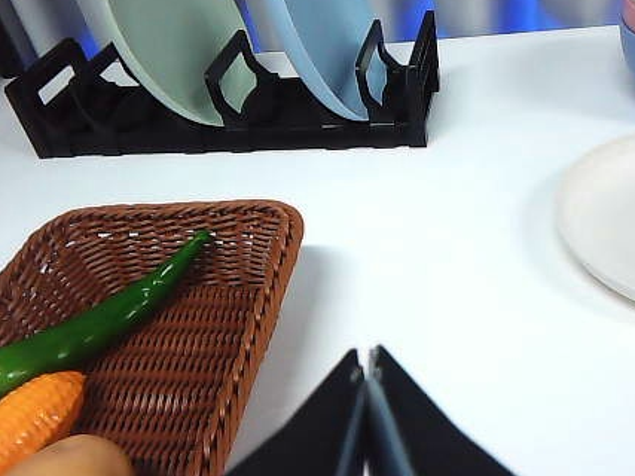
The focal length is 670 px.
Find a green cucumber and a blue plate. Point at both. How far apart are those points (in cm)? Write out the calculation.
Green cucumber: pixel (88, 326), depth: about 42.0 cm
Blue plate: pixel (310, 2), depth: about 61.2 cm
Gap in the image plane: about 29.7 cm
Depth gap = 61.2 - 42.0 = 19.2 cm
Straight-line distance = sqrt(gap in the image plane^2 + depth gap^2) = sqrt(29.7^2 + 19.2^2) = 35.4 cm
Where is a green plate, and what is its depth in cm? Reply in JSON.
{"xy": [162, 17], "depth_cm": 63.8}
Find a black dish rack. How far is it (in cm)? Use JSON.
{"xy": [237, 139], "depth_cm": 64.6}
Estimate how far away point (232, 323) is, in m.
0.448
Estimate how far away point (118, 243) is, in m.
0.480
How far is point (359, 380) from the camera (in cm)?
11.2
